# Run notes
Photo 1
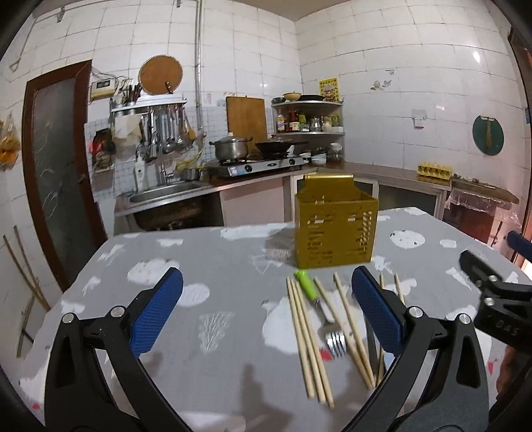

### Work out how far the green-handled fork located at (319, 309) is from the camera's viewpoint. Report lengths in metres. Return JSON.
{"value_m": 0.27}

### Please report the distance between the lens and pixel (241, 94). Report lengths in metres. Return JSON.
{"value_m": 1.70}

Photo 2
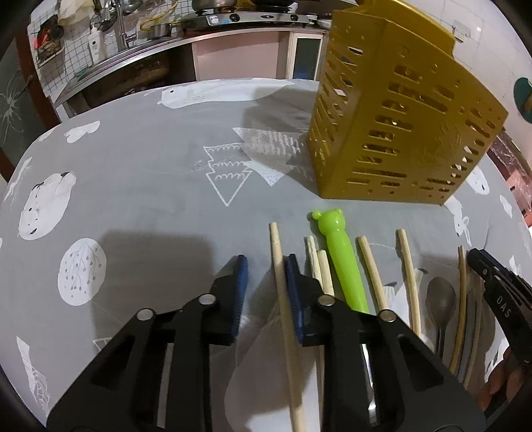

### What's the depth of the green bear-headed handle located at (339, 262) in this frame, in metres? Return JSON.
{"value_m": 0.12}

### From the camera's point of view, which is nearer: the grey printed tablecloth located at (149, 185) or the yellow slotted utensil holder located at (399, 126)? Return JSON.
{"value": "yellow slotted utensil holder"}

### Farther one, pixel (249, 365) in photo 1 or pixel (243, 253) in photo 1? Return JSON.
{"value": "pixel (243, 253) in photo 1"}

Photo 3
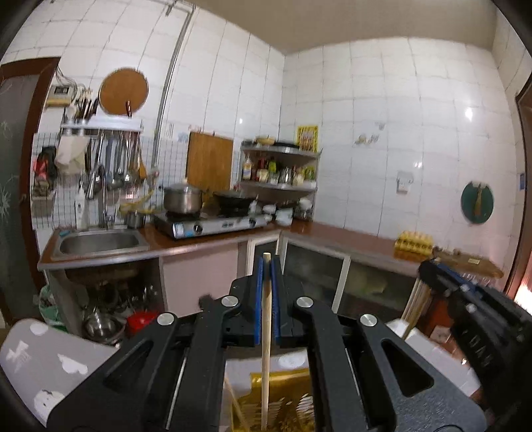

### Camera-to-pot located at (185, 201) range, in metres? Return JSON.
{"value_m": 1.10}

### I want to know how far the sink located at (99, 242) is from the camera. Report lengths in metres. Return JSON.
{"value_m": 0.78}

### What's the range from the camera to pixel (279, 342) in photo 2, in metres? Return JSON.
{"value_m": 0.10}

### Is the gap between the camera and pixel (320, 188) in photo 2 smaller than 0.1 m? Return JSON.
{"value": false}

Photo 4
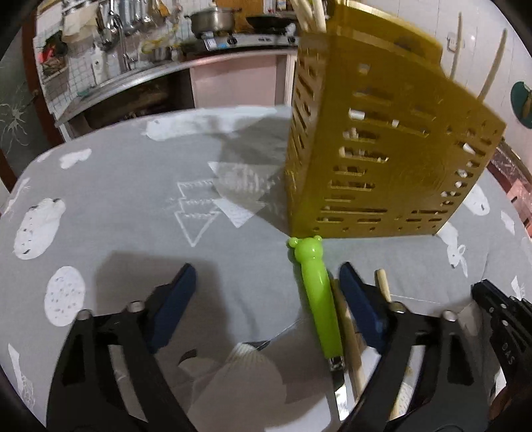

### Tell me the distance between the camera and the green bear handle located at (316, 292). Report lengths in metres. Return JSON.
{"value_m": 0.11}

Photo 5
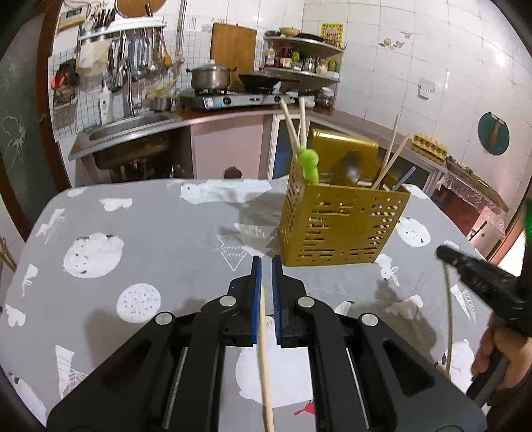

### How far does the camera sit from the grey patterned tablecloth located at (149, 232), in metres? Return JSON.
{"value_m": 0.28}

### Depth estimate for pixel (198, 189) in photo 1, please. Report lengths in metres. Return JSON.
{"value_m": 1.09}

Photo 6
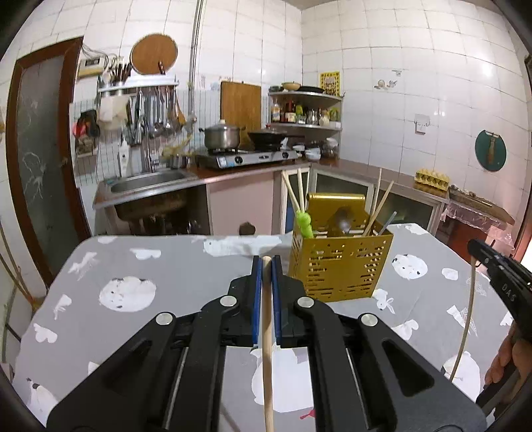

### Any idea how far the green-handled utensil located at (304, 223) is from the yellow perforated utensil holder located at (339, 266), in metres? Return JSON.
{"value_m": 0.10}

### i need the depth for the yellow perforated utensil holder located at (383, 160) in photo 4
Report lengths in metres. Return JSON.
{"value_m": 0.09}

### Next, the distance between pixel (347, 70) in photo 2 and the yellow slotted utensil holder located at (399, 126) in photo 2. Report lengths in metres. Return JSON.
{"value_m": 0.04}

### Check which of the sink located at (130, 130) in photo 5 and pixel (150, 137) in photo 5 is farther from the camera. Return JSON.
{"value": "pixel (150, 137) in photo 5"}

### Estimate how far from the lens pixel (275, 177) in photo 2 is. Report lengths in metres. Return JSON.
{"value_m": 0.16}

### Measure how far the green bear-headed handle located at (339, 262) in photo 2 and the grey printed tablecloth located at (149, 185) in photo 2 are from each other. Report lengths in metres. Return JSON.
{"value_m": 0.15}

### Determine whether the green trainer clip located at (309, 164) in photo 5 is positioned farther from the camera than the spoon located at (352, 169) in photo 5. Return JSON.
{"value": false}

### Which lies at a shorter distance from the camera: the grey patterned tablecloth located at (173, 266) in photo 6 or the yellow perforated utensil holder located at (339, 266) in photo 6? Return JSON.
{"value": "yellow perforated utensil holder"}

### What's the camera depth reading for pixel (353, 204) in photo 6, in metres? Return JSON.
{"value_m": 0.33}

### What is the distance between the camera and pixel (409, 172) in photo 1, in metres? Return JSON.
{"value_m": 1.36}

